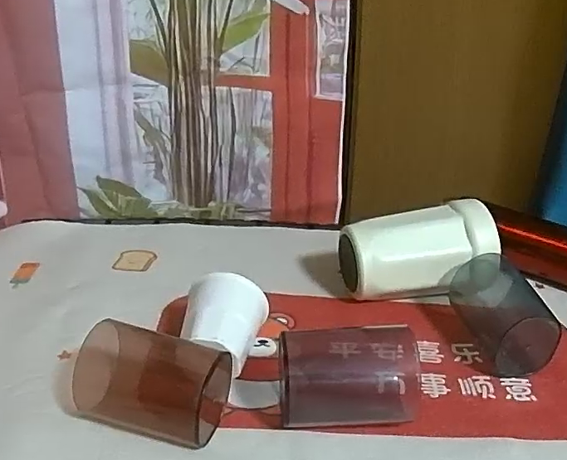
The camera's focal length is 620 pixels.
What distance separates the point at (494, 449) from the camera in centimetres? Answer in JSON. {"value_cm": 39.1}
Identify whichever of the point at (315, 40) and the point at (462, 426) lies farther from the camera. Answer in JSON. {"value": "point at (315, 40)"}
Can you tell how far the point at (359, 440) is from the camera in centimetres? Answer in JSON. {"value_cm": 39.5}
what is distance of the point at (212, 7) to the camera
Report lengths in centimetres. Answer in JSON. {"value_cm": 77.7}
